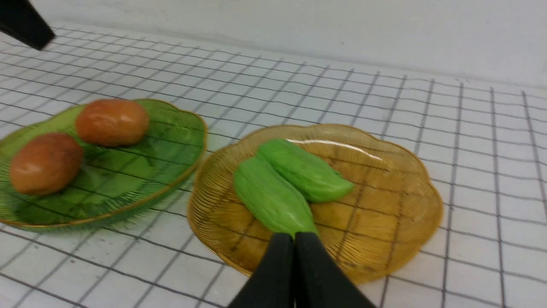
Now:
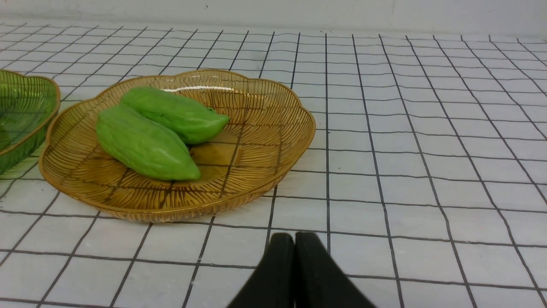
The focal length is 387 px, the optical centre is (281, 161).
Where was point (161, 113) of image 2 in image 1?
[291, 170]
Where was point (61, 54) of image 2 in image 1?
[207, 81]
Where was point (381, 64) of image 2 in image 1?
[521, 130]
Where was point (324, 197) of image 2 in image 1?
[439, 288]
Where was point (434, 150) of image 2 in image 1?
out of view
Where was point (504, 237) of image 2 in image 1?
out of view
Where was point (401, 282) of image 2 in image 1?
out of view
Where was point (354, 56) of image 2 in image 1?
[491, 116]
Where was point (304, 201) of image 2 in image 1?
[419, 291]
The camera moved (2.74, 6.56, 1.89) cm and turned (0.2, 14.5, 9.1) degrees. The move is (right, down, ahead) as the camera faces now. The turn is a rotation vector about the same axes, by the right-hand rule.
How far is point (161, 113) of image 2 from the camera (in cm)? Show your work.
Match in image 1: (291, 170)
Lens distortion: small
Corrected for the turn = (291, 170) rotated by (-0.2, -14.5, -9.1) degrees = (193, 178)
Disparity in y = 178 − 113 = 65 px
Pixels from centre = 178 − 161 = 17 px
Depth = (focal length × move down − pixels from centre × move ahead) / disparity = (387 × 6.56 − 17 × 1.89) / 65 = (2538.72 − 32.13) / 65 = 2506.59 / 65 = 38.6 cm
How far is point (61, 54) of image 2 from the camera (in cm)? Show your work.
Match in image 1: (207, 81)
Lens distortion: small
Corrected for the turn = (207, 81) rotated by (-0.2, -14.5, -9.1) degrees = (85, 97)
Disparity in y = 97 − 54 = 43 px
Pixels from centre = 97 − 161 = -64 px
Depth = (focal length × move down − pixels from centre × move ahead) / disparity = (387 × 6.56 − (-64) × 1.89) / 43 = (2538.72 − (-120.96)) / 43 = 2659.68 / 43 = 61.9 cm
